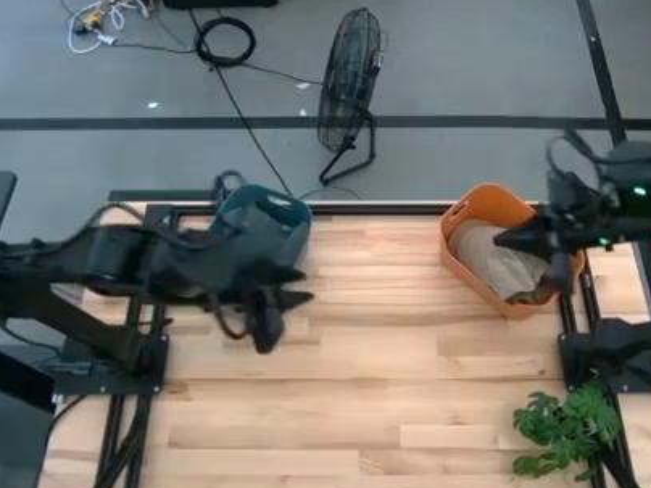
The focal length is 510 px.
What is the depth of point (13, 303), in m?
0.68
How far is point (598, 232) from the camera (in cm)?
62.8
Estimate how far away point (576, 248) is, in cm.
65.7
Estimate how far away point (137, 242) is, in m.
0.56
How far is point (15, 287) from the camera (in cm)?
68.2
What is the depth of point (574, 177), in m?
0.62
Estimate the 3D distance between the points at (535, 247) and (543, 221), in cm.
3.6
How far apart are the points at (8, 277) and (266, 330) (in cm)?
31.9
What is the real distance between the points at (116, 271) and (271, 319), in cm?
17.2
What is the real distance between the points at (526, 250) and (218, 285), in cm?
40.4
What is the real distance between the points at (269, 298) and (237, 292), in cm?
3.9
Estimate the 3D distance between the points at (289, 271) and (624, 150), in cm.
42.8
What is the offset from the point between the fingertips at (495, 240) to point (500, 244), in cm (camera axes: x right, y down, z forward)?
0.5, 0.5, -0.5
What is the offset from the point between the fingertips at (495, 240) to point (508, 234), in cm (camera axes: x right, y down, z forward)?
1.4, -0.8, -1.3
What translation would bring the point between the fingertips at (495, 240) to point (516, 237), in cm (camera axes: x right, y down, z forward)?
2.0, -0.2, -2.8
